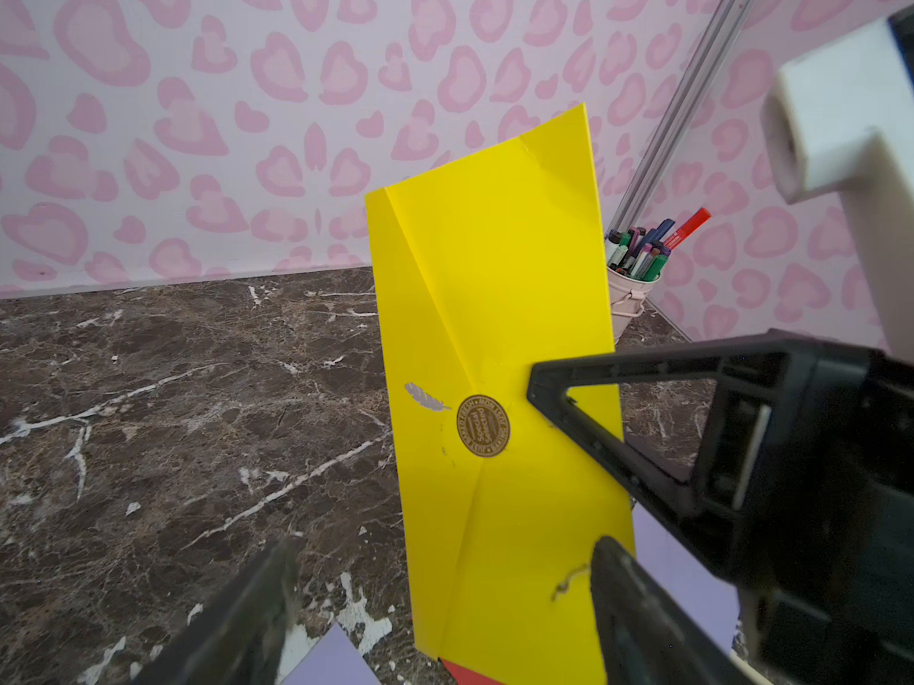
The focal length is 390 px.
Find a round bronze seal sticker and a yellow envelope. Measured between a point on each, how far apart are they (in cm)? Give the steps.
Round bronze seal sticker: at (481, 417), depth ~ 15.5 cm
Yellow envelope: at (485, 234), depth ~ 14.7 cm
Offset in the image plane ~ 6.7 cm
Depth offset = 15.5 - 14.7 = 0.8 cm
Straight-line distance = sqrt(offset in the image plane**2 + depth offset**2) = sqrt(6.7**2 + 0.8**2) = 6.7 cm
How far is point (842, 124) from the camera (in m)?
0.09
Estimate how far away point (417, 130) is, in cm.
53.1
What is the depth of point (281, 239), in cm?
55.3
